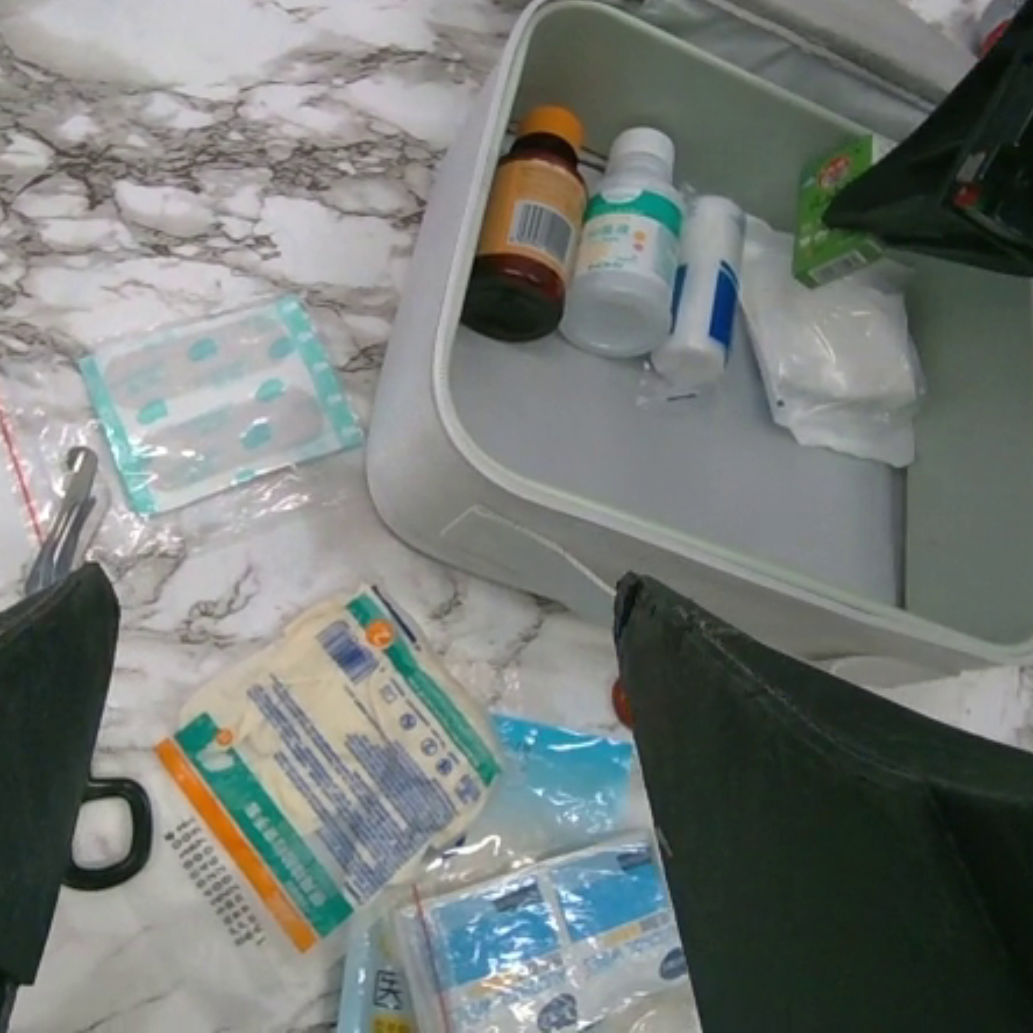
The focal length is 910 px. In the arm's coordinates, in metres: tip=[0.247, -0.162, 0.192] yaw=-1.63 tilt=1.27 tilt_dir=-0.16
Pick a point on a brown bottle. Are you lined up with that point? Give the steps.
Brown bottle: at (536, 205)
Spot straight below the gripper: (219, 729)
Error right in the picture ≈ 0.102 m
Error up in the picture ≈ 0.194 m
Picture right, in the arm's axes = (cos(yaw), sin(yaw)) = (cos(-1.63), sin(-1.63)) = (-0.059, -0.998)
Picture up, in the arm's axes = (-sin(yaw), cos(yaw)) = (0.998, -0.059)
Move = error right × picture right + error up × picture up = 0.102 × (-0.059, -0.998) + 0.194 × (0.998, -0.059) = (0.188, -0.113) m
Goal = tip + move = (0.247, -0.162) + (0.188, -0.113) = (0.435, -0.275) m
Distance to move = √(0.188² + (-0.113)²) = 0.219 m
Lined up (within 0.02 m)? 0.219 ≥ 0.02, so no
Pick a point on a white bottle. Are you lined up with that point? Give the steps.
White bottle: at (617, 305)
Spot straight below the gripper: (219, 729)
Error right in the picture ≈ 0.141 m
Error up in the picture ≈ 0.163 m
Picture right, in the arm's axes = (cos(yaw), sin(yaw)) = (cos(-1.63), sin(-1.63)) = (-0.059, -0.998)
Picture up, in the arm's axes = (-sin(yaw), cos(yaw)) = (0.998, -0.059)
Move = error right × picture right + error up × picture up = 0.141 × (-0.059, -0.998) + 0.163 × (0.998, -0.059) = (0.154, -0.150) m
Goal = tip + move = (0.247, -0.162) + (0.154, -0.150) = (0.401, -0.312) m
Distance to move = √(0.154² + (-0.150)²) = 0.215 m
Lined up (within 0.02 m)? 0.215 ≥ 0.02, so no
